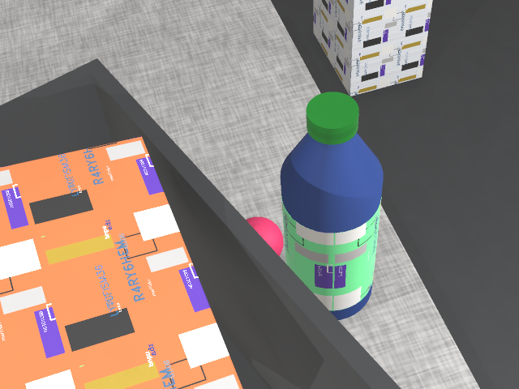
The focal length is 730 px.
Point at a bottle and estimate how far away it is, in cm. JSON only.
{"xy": [332, 206], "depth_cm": 43.8}
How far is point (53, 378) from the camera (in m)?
0.320
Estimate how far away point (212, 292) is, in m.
0.504
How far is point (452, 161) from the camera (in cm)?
169.9
